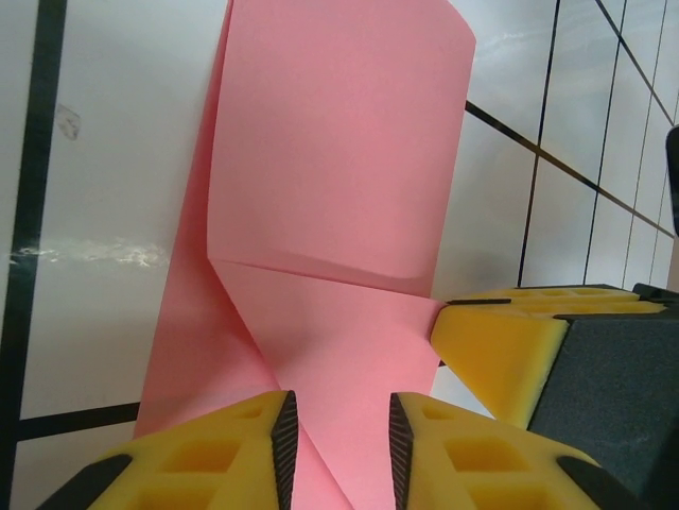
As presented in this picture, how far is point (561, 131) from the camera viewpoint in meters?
0.22

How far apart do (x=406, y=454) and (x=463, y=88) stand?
0.13 m

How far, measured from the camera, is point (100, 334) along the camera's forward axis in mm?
82

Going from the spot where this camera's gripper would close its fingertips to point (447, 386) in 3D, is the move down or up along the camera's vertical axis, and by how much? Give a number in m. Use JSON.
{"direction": "down", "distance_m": 0.019}

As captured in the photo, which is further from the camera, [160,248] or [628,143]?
[628,143]

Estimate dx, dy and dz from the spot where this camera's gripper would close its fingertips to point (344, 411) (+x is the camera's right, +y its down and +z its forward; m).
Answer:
(0.001, 0.014, 0.037)

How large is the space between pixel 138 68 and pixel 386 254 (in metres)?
0.09

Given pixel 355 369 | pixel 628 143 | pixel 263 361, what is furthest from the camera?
pixel 628 143

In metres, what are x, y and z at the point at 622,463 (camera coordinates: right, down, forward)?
(0.075, 0.054, 0.109)

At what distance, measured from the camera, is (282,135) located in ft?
0.35

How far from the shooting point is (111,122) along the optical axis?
79mm

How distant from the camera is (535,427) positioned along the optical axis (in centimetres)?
11.1

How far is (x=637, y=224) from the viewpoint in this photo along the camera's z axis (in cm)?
35.5

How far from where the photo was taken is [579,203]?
255mm

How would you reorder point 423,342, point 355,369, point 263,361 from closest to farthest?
point 263,361 → point 355,369 → point 423,342

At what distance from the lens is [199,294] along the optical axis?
95mm

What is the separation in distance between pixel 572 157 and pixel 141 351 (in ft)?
0.80

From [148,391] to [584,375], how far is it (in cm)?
10.6

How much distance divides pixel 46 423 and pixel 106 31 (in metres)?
0.07

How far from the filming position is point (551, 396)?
109mm

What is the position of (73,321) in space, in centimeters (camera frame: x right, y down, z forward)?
(-5.0, 1.2, 7.9)

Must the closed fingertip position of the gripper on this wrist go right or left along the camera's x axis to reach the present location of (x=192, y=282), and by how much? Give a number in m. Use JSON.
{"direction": "left", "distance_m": 0.034}

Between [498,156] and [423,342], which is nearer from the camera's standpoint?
[423,342]

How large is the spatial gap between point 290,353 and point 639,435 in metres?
0.09

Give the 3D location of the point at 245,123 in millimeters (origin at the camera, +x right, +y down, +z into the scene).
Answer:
(-22, -31, 98)

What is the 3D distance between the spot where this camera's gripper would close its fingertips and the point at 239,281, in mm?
39

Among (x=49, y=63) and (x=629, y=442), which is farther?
(x=629, y=442)
